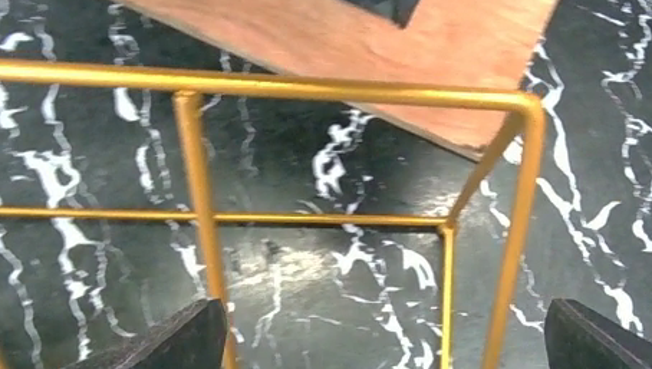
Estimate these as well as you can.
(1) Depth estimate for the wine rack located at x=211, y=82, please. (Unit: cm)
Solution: 15.3
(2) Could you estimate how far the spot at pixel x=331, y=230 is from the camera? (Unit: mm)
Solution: 351
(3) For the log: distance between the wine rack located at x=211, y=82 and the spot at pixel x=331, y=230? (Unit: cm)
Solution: 20.7
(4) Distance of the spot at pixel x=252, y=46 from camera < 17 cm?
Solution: No
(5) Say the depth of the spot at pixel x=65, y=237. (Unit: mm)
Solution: 366
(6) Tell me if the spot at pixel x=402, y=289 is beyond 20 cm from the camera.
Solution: Yes
